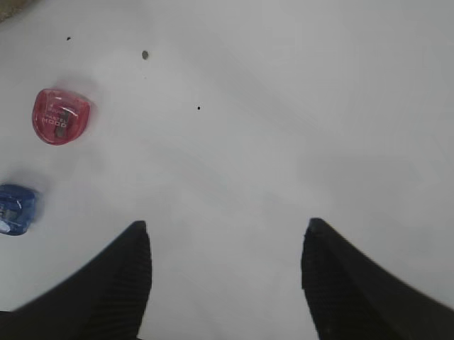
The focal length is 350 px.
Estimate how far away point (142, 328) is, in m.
0.326
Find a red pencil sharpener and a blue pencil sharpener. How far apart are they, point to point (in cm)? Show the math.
Red pencil sharpener: pixel (60, 111), depth ≈ 26.3 cm
Blue pencil sharpener: pixel (18, 200), depth ≈ 27.7 cm
Gap across the image ≈ 7.9 cm
Depth gap = 27.7 - 26.3 = 1.4 cm
Total distance = √(gap across the image² + depth gap²) = √(7.9² + 1.4²) = 8.0 cm
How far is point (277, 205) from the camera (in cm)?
30.7
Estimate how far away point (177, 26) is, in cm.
27.2
